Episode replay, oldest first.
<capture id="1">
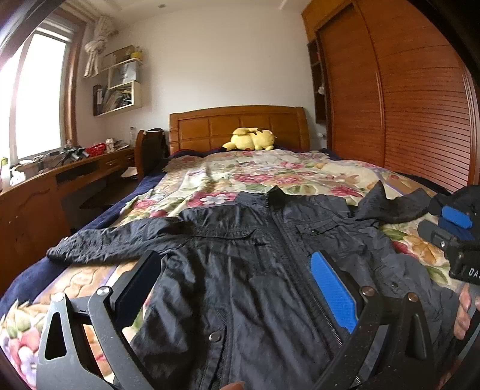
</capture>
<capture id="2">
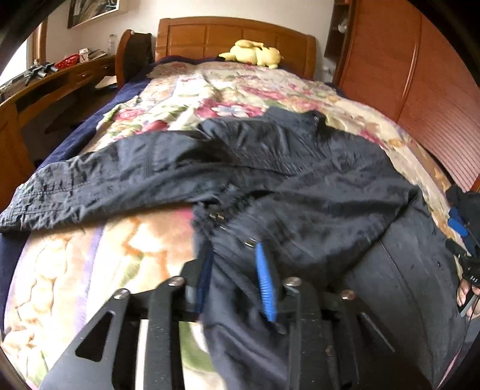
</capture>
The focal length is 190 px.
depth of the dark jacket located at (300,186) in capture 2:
0.24 meters
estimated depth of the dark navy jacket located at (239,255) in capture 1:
0.36 meters
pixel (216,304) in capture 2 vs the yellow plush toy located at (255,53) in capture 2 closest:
pixel (216,304) in capture 2
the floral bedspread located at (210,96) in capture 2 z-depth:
0.52 meters
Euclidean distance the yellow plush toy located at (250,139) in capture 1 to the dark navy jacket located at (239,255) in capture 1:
1.37 meters
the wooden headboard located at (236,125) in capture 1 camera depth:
1.73 meters
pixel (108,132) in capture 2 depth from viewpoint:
0.35 meters
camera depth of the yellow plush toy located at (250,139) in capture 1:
1.57 meters
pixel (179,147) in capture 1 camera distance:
1.73 meters
